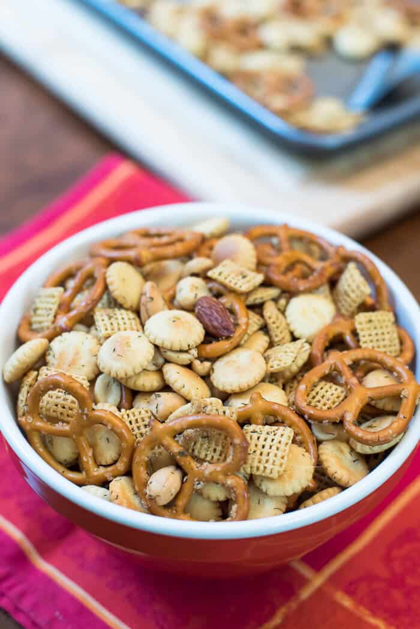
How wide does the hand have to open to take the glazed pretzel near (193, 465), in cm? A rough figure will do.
4 cm
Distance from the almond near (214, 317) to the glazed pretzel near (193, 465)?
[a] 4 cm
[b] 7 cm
b
